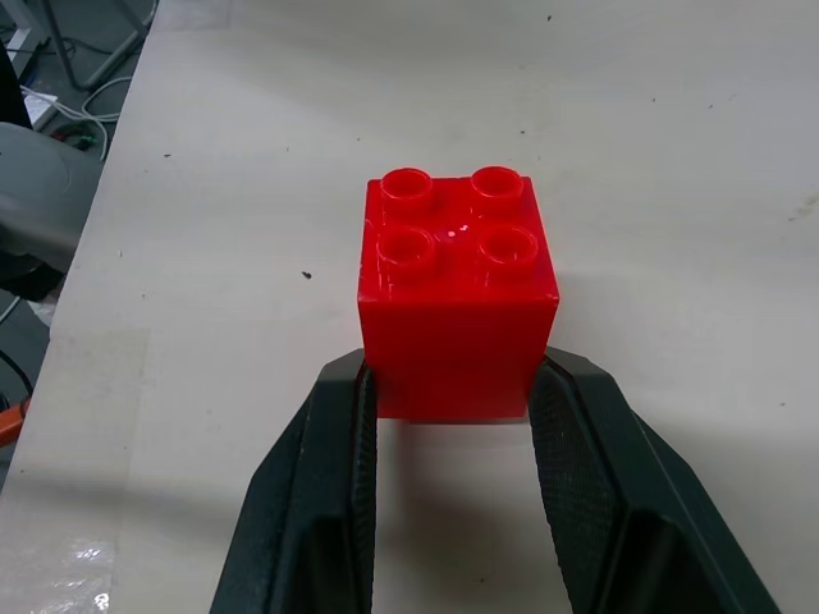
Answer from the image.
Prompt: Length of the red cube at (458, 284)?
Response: roughly 45 mm

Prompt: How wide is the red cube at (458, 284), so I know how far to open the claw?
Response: roughly 30 mm

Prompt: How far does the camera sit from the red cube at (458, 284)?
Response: roughly 78 mm

